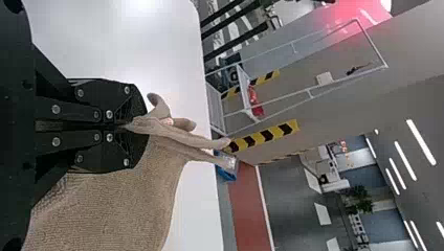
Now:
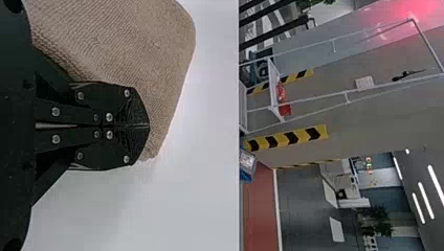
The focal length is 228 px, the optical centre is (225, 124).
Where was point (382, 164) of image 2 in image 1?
[357, 146]
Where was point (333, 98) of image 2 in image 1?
[299, 95]
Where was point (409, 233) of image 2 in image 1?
[388, 206]
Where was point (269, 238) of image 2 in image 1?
[259, 231]
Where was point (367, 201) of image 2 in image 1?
[347, 182]
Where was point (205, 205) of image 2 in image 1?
[193, 207]
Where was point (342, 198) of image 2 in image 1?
[325, 182]
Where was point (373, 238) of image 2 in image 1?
[357, 216]
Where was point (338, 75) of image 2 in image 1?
[301, 74]
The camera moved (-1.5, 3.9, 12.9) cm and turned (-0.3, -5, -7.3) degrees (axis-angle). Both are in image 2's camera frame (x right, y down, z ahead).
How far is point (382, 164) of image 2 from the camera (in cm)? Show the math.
Match in image 1: (357, 146)
Lens distortion: small
Corrected for the turn = (357, 146) rotated by (0.3, 5, 7.3) degrees = (381, 165)
Disparity in x = 381 - 382 = -1 px, too small to triangulate
Depth ≈ 1126.3 cm
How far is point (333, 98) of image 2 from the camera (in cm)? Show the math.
Match in image 1: (299, 95)
Lens distortion: small
Corrected for the turn = (299, 95) rotated by (0.3, 5, 7.3) degrees = (325, 104)
Disparity in x = 325 - 333 = -8 px, too small to triangulate
Depth ≈ 196.4 cm
